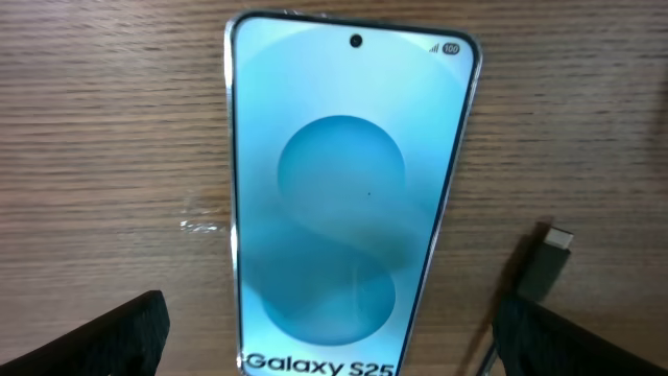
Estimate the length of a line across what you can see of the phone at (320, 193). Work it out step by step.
True size ≈ 7.1 cm
Opposite edges: (233, 193), (447, 193)
Apparent size = 447 − 233 = 214 px
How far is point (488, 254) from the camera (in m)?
0.133
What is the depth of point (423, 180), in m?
0.110
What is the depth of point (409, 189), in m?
0.111
